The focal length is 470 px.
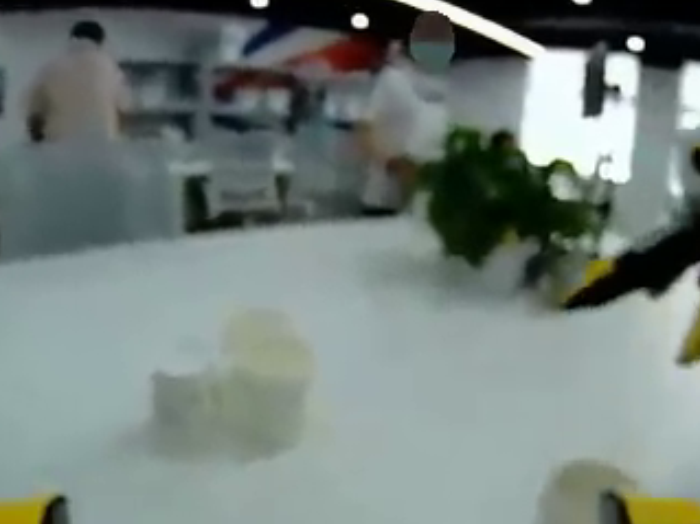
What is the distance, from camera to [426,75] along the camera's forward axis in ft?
5.628

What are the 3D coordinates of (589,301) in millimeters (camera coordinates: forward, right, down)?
(314, 177, 26)

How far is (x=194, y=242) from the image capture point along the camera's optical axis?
1.078 metres

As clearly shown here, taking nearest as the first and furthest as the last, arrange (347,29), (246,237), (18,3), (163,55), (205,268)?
1. (205,268)
2. (246,237)
3. (18,3)
4. (163,55)
5. (347,29)

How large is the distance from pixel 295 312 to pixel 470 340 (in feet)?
0.874

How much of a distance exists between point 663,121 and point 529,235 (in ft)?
17.552

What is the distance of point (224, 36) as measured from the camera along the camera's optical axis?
5024mm

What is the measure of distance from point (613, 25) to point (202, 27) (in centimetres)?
465.4

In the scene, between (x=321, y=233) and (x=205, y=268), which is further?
(x=321, y=233)

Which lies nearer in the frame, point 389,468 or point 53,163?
point 389,468

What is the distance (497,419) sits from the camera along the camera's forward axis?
465 millimetres

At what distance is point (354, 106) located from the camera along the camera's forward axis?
6.165m

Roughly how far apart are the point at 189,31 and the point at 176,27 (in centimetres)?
17.2

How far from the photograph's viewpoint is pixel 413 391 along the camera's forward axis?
515mm

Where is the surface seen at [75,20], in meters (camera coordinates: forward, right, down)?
(3.917, -2.876, -2.683)

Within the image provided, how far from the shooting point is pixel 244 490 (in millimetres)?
337

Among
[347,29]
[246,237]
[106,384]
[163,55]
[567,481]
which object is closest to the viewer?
[567,481]

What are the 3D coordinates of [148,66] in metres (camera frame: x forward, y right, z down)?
(4.518, -2.182, -2.206)

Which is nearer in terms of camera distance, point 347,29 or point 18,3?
point 18,3

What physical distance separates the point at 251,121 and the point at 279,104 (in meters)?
0.463

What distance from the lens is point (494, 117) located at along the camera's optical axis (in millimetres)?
6554

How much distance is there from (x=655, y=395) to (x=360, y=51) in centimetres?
652.9

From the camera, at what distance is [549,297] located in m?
0.836
